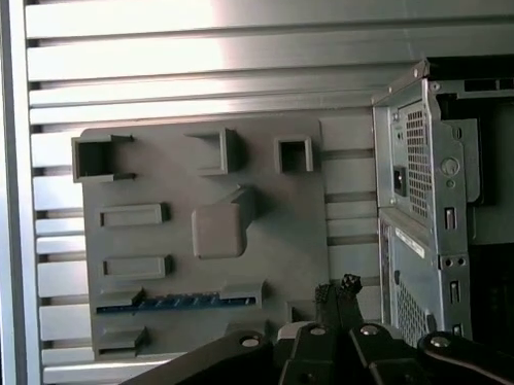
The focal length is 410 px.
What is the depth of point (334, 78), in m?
0.379
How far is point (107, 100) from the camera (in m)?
0.376
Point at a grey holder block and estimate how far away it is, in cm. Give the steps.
Location: (220, 224)
Edges: (223, 199), (223, 257)
Apparent size = 257 − 199 = 58 px
True size ≈ 3.3 cm
Distance from the camera = focal length × true size / apparent size = 410 × 3.3 / 58 = 23.3 cm
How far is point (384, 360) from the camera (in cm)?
9.5
